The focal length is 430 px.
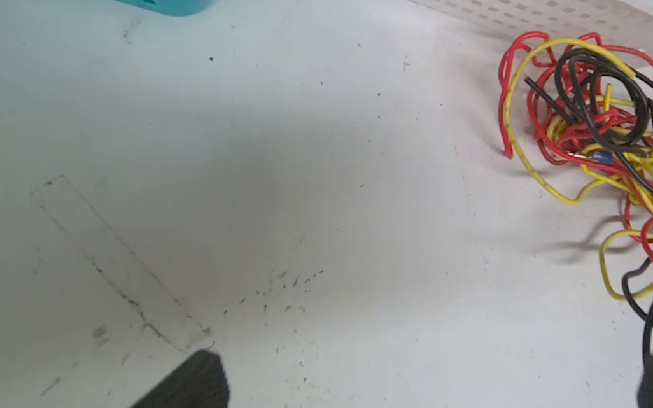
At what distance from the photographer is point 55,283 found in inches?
7.78

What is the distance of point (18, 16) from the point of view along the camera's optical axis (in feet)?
0.699

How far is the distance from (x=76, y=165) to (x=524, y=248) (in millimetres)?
213

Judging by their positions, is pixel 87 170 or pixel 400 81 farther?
pixel 400 81

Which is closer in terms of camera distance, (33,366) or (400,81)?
(33,366)

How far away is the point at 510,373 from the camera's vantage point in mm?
212

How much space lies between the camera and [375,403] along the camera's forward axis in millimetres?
203

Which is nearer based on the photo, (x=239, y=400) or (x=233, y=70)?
(x=239, y=400)

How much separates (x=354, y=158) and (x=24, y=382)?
0.468 ft

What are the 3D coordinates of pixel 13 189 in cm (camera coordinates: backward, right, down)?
(-20.1, -11.6, -0.8)

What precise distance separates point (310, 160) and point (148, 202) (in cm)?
6.8

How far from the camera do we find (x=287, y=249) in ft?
0.688

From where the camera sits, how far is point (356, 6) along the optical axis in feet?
0.778

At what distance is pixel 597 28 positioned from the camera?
0.642 ft

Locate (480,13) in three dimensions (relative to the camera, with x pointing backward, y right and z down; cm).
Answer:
(-22.6, 8.9, -10.4)

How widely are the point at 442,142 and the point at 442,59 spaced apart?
0.050 metres

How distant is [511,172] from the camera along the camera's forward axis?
0.232 meters

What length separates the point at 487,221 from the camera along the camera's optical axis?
0.738 feet

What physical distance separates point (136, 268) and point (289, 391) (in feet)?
0.255

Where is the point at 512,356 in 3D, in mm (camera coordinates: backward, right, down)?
(-213, 95, 73)

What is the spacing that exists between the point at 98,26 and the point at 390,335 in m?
0.188
